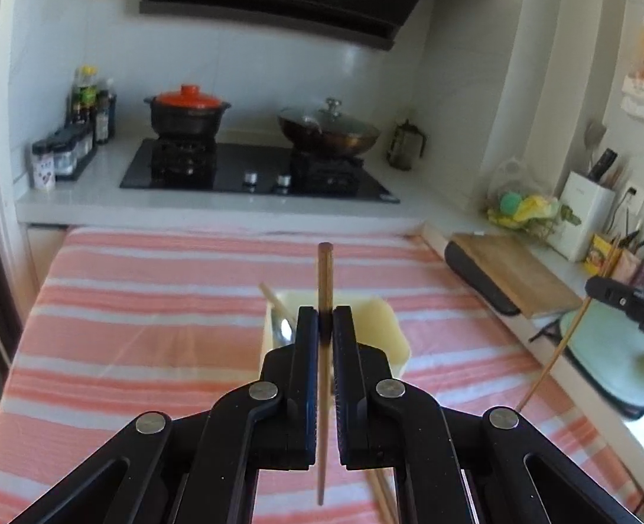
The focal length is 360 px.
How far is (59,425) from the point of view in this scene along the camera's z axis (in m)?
0.324

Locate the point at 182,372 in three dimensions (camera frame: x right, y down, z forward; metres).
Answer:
(-0.187, 0.154, 0.455)

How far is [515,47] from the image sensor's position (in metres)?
0.834

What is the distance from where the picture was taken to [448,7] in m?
1.057

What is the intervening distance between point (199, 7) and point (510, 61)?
3.180ft

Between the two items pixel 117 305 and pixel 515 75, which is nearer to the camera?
pixel 117 305

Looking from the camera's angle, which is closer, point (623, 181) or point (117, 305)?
point (117, 305)

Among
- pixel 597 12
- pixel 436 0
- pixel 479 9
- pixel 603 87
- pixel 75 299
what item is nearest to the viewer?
pixel 75 299

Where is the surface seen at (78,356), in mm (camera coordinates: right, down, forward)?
(-337, 142, 417)

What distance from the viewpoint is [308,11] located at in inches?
38.49

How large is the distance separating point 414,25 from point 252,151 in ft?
2.666

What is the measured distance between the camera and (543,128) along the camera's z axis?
0.969 m

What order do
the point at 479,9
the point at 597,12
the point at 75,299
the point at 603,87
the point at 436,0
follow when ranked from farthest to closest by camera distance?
the point at 436,0, the point at 479,9, the point at 603,87, the point at 597,12, the point at 75,299

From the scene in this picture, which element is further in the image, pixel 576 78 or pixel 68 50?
pixel 576 78

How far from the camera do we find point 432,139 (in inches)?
49.13

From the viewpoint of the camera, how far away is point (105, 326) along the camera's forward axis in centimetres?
47.9

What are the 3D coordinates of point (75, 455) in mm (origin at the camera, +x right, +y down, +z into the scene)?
(-277, 230, 303)

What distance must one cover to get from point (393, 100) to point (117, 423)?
1396mm

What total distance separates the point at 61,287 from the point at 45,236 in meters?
0.258

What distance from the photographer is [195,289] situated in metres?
0.608

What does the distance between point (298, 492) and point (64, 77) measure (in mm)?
1141

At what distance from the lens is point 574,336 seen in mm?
568

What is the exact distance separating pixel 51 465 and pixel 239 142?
1188 mm
